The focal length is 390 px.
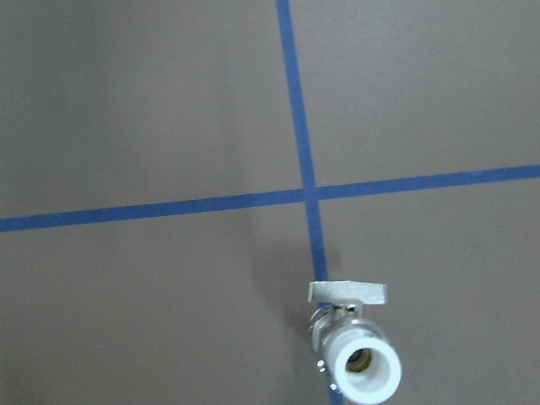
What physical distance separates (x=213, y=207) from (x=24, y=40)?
7.45 inches

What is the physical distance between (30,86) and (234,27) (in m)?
0.158

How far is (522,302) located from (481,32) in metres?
0.206

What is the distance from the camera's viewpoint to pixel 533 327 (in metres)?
0.287

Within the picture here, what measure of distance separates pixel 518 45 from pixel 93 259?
14.07 inches

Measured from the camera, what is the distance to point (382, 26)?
0.297 metres

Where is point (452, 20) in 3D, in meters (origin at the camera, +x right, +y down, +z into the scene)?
(0.139, -0.140, 0.298)

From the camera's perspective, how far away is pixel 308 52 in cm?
29.4

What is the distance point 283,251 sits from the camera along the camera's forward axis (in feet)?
0.941

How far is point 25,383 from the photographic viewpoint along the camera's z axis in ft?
0.905

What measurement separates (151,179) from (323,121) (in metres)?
0.134

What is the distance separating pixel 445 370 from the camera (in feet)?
0.933

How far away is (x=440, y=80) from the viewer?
0.969 ft

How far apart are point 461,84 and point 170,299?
0.270 metres

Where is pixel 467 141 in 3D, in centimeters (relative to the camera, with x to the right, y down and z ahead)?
(14.8, -4.7, 29.4)

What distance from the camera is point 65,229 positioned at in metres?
0.285

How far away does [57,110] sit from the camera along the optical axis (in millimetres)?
289

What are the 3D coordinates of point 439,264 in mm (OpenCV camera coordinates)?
(125, 44, 288)
